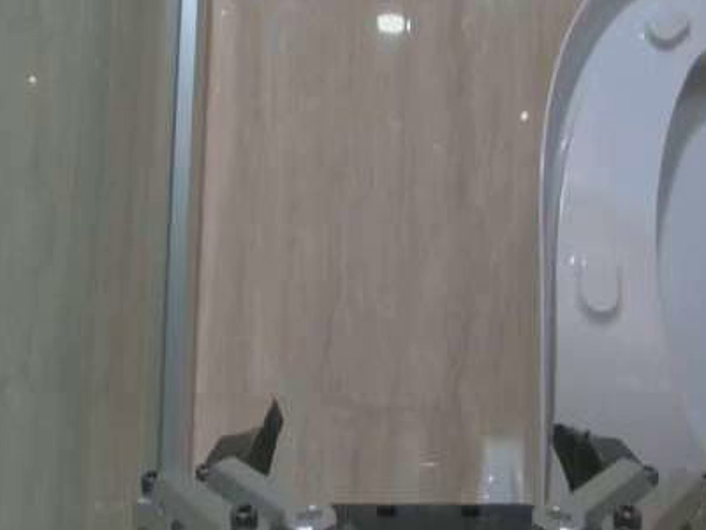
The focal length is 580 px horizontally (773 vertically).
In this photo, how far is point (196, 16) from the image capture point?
76.6 centimetres

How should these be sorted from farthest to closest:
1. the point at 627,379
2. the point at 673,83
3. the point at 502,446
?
the point at 502,446
the point at 673,83
the point at 627,379

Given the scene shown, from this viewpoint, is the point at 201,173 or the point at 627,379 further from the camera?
the point at 201,173

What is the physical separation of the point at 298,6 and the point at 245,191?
20.9 cm

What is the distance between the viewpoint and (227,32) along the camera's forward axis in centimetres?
79.6

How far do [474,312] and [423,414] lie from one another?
0.119 metres

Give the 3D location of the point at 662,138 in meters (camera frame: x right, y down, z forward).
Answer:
(0.261, -0.080, 0.462)

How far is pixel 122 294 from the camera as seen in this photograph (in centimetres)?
68.0

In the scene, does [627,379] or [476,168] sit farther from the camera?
[476,168]

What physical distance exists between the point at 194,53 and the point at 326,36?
0.175 meters

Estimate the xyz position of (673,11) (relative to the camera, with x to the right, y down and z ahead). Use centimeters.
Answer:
(29.2, -17.4, 49.7)

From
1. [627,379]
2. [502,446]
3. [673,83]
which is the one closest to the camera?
[627,379]

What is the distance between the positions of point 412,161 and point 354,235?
0.355 ft

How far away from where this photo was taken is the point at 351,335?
737 mm

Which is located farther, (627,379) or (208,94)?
(208,94)

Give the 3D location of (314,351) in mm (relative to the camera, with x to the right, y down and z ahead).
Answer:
(-50, 82, 736)

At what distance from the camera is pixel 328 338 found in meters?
0.738

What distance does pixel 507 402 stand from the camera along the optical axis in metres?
0.719

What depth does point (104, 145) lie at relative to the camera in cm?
67.1

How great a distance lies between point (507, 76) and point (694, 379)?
0.414 m

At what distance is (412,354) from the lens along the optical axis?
730 mm

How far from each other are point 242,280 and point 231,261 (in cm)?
2.4

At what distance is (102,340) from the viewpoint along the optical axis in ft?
2.182
